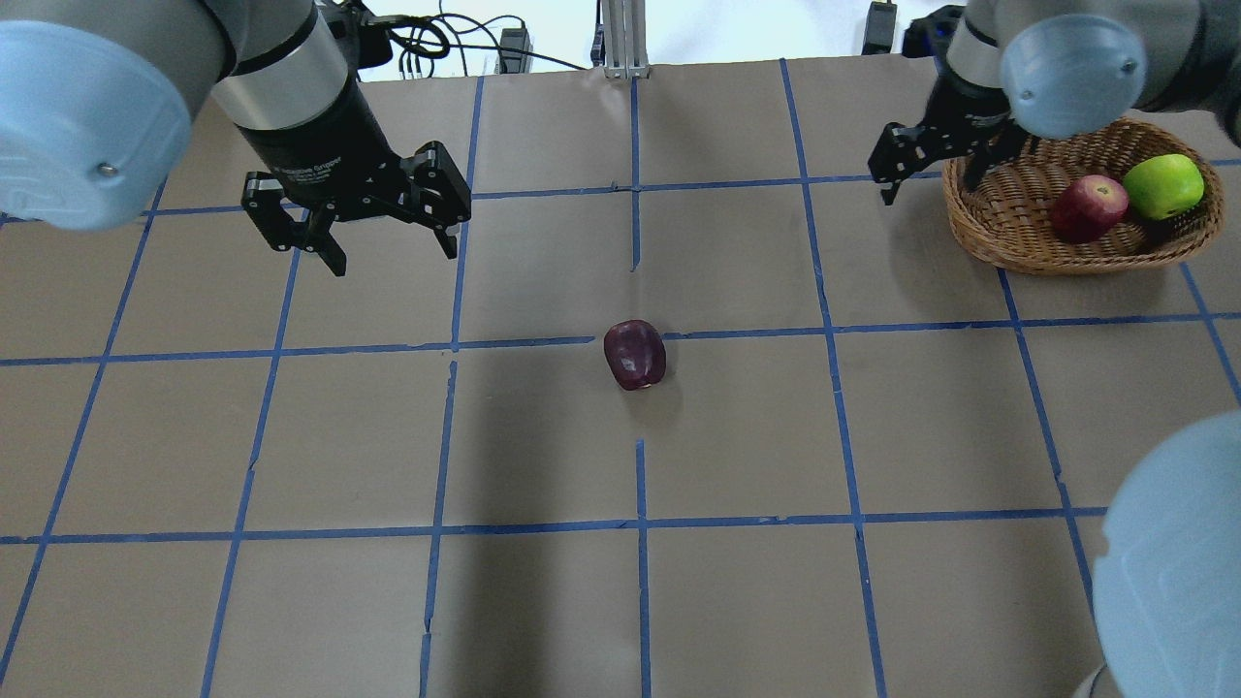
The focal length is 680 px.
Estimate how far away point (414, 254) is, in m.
0.955
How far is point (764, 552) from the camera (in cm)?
76.7
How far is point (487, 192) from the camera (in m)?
0.993
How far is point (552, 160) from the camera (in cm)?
100.9
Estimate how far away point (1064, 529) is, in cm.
76.2
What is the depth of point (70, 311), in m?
0.949
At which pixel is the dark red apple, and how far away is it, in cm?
(634, 350), 80.2 cm
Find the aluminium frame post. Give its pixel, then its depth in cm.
(625, 38), 99.5 cm
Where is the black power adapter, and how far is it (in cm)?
(878, 37), 115.3 cm
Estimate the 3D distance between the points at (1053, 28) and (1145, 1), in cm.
6.0
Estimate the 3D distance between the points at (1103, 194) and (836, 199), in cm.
31.7
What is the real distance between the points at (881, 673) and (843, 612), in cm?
6.8
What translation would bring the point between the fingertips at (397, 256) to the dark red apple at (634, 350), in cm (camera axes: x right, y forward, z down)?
19.7, 25.0, 7.7
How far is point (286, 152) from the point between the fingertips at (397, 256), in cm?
16.0
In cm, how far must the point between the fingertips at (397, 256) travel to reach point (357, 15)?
17.9
